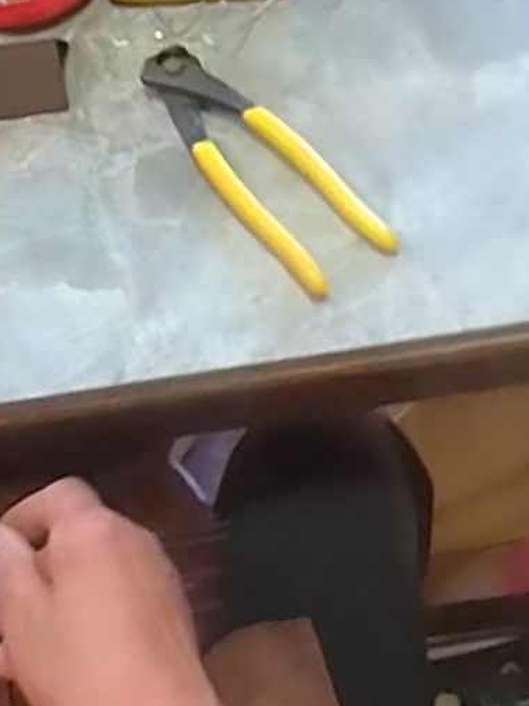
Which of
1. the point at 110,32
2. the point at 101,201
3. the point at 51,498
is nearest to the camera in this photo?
the point at 51,498

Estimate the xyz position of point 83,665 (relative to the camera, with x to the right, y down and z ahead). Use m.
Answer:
(-0.064, 0.111, 0.343)

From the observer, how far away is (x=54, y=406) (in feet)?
1.41

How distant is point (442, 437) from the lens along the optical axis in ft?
3.44

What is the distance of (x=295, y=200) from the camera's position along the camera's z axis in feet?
1.52

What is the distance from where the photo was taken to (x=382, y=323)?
417mm

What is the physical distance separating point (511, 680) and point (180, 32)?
2.748ft

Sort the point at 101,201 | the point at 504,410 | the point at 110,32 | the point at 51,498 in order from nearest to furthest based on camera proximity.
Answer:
the point at 51,498 → the point at 101,201 → the point at 110,32 → the point at 504,410

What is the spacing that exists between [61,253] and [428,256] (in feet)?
0.56

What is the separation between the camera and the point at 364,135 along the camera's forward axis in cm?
47.9

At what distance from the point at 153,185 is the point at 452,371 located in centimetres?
17.1

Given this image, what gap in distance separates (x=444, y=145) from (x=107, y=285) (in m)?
0.18

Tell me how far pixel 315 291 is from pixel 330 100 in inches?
4.66

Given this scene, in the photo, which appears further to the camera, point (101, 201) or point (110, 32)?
point (110, 32)

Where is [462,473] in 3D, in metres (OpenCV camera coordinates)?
(0.218, 0.133, 1.043)

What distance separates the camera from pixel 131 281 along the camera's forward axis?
0.45m

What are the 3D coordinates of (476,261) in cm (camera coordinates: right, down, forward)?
(9.6, -4.1, 43.0)

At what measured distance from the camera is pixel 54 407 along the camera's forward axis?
430mm

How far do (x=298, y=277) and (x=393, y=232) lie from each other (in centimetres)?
4.9

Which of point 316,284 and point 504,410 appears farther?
point 504,410

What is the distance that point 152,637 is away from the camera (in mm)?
355

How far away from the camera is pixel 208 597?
49.6 centimetres
